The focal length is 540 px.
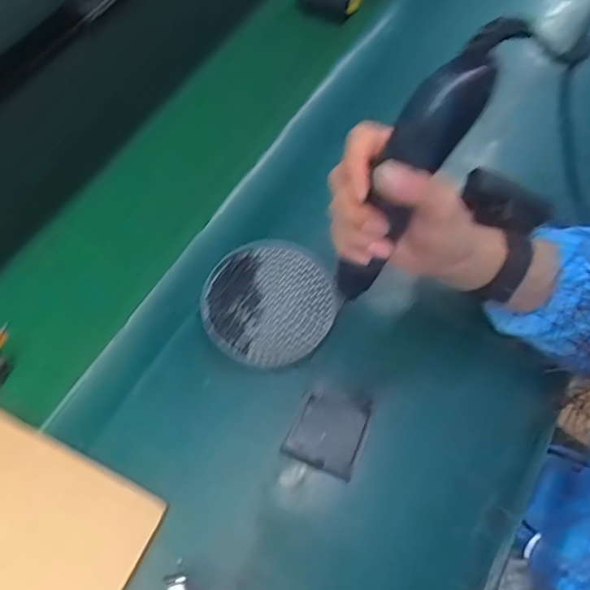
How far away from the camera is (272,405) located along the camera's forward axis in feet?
1.49

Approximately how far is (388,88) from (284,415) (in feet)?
1.47

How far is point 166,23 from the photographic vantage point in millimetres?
1222

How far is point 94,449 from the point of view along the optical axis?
43.5cm

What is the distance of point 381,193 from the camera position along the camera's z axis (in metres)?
0.32

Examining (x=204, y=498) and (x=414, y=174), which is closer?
(x=414, y=174)

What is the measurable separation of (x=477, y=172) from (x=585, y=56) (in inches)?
4.49

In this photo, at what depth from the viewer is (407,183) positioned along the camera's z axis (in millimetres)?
318

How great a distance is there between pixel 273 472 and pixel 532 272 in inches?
10.13

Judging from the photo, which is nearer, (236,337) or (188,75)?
(236,337)

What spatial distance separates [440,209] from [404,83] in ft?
1.24

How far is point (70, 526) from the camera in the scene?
0.41 m

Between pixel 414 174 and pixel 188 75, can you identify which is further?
pixel 188 75

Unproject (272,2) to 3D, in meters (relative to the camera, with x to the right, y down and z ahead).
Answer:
(-0.039, -0.509, 0.942)

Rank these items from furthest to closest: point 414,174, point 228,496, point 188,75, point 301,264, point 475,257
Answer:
point 188,75 → point 301,264 → point 228,496 → point 475,257 → point 414,174

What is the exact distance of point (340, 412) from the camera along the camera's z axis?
447 millimetres

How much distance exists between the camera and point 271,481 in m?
0.44

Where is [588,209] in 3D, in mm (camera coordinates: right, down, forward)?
(313, -91, 578)

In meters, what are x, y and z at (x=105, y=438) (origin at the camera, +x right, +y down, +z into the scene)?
(-0.154, 0.116, 0.440)

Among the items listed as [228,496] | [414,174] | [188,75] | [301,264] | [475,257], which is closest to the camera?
[414,174]

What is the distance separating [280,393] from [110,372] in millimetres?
149

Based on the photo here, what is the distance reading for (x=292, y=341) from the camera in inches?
18.25

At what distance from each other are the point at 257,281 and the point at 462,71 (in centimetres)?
25.6
